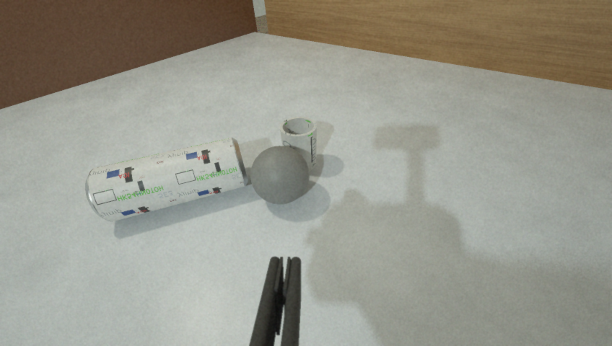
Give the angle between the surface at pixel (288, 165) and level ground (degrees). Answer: 37 degrees
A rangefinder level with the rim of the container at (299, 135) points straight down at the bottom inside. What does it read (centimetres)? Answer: 5 cm
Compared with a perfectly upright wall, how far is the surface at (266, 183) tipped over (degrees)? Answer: 25 degrees
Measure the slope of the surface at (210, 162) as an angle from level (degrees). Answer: 41 degrees
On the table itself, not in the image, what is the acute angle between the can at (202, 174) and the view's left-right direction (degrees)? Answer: 20 degrees
